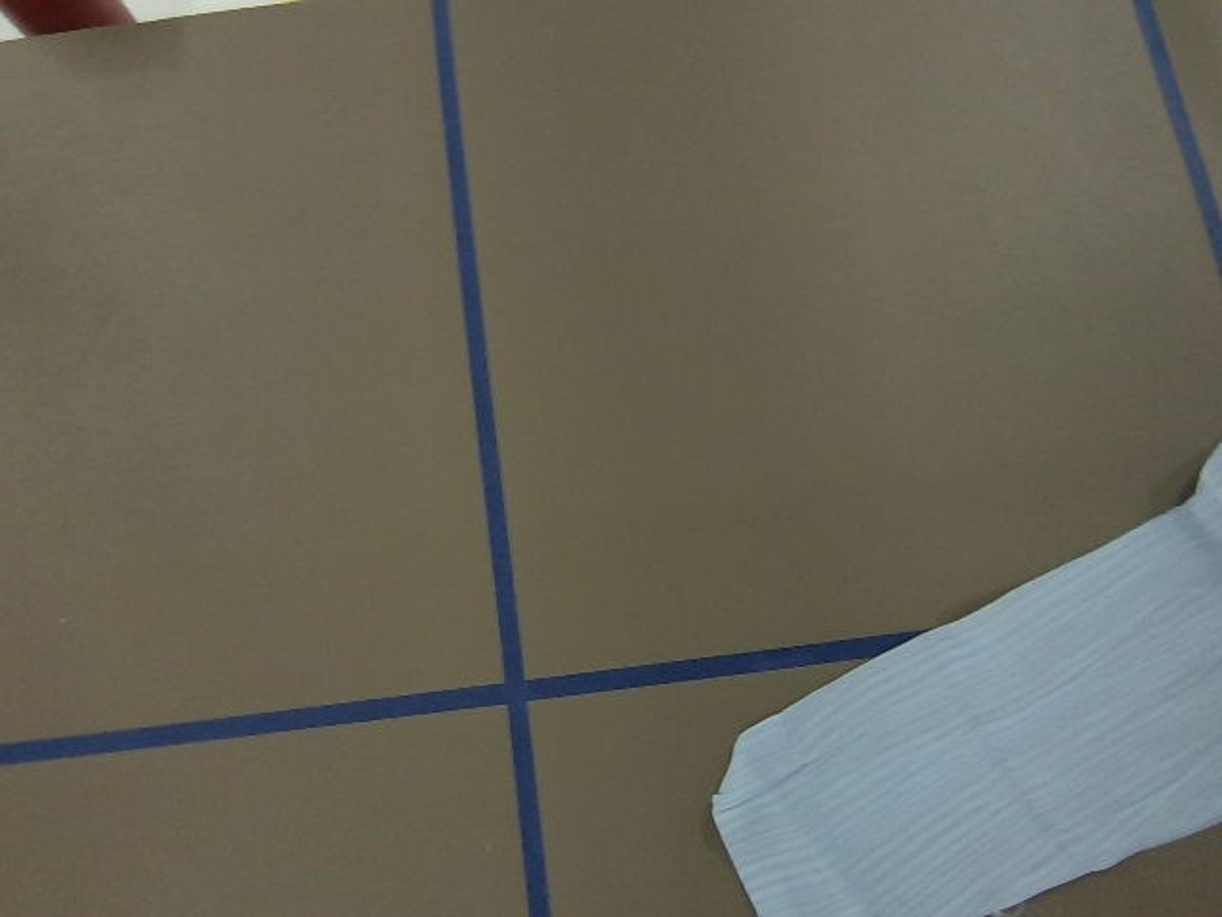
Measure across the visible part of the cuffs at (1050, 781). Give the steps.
Real size: about 12.5 cm
Edges: (954, 623), (1102, 868)
Size in the image = sqrt((1102 - 954)^2 + (868 - 623)^2) = 286 px
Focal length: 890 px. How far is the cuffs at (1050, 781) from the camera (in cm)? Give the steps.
Distance from the camera = focal length * real size / size in the image = 890 * 12.5 / 286 = 38.9 cm
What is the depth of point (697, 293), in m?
0.458
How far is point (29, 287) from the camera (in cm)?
46.3
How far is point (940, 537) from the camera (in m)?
0.432
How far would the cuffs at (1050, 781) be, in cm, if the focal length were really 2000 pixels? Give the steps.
Distance from the camera = focal length * real size / size in the image = 2000 * 12.5 / 286 = 87.4 cm
